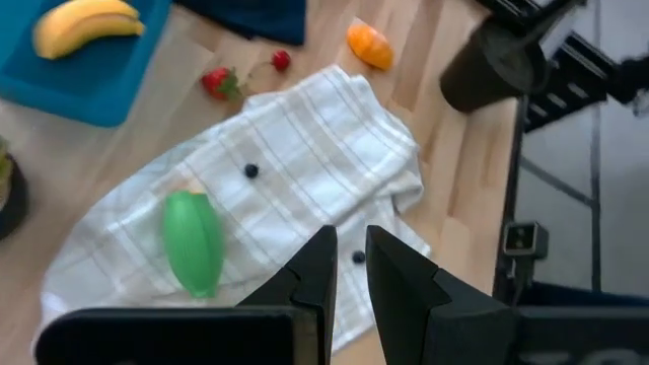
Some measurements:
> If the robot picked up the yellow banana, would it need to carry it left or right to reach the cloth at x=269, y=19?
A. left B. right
B. right
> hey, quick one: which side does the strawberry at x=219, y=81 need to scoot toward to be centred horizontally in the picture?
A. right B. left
A. right
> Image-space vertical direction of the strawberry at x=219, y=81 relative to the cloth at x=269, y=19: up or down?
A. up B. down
B. down
